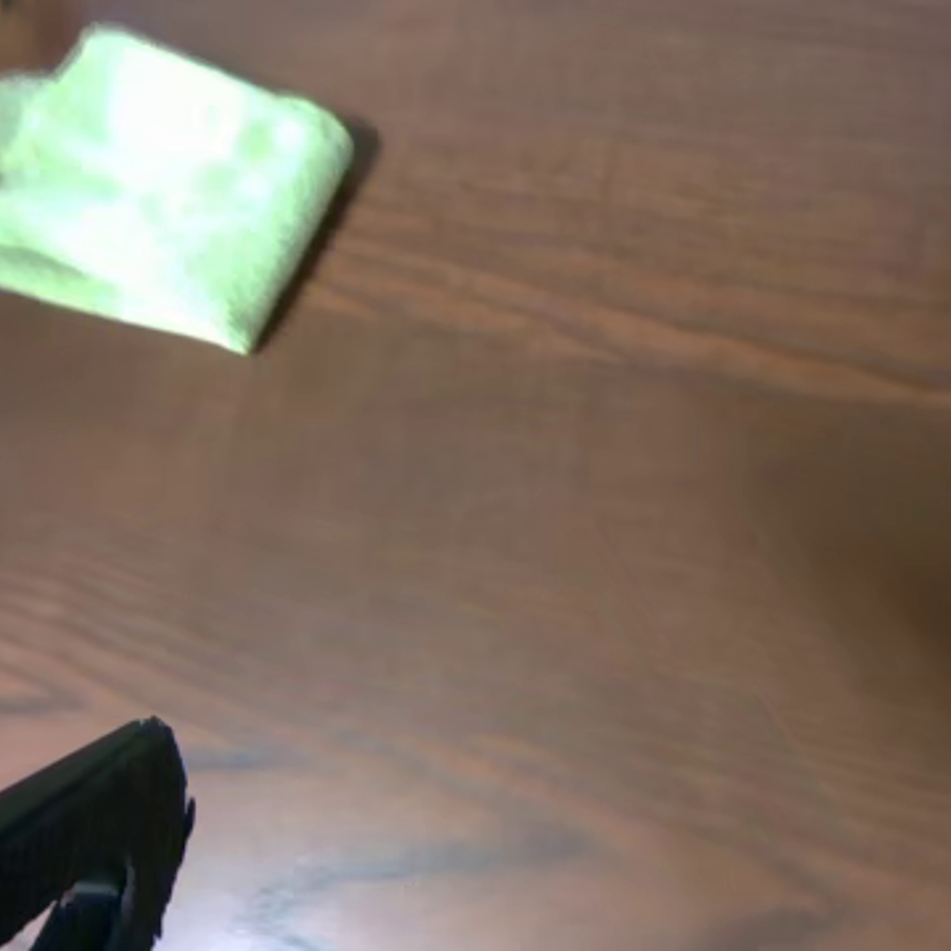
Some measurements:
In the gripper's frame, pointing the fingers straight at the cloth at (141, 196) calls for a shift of 7.3 in to the left and 1.1 in up.
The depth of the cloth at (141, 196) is 14.0 in.
